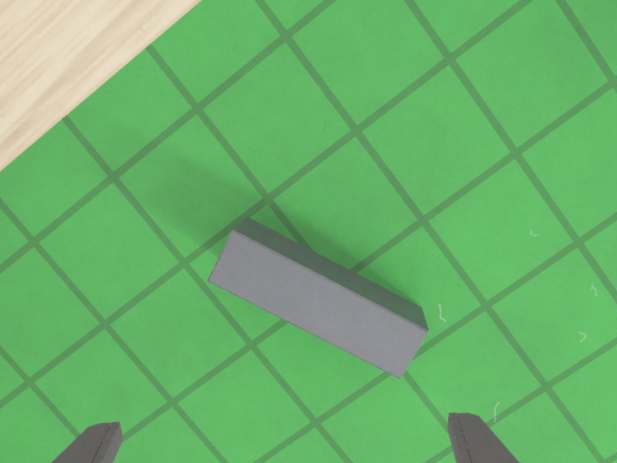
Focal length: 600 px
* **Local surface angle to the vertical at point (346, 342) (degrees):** 90°
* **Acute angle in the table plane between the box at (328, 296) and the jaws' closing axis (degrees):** 29°
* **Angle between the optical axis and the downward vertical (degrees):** 12°
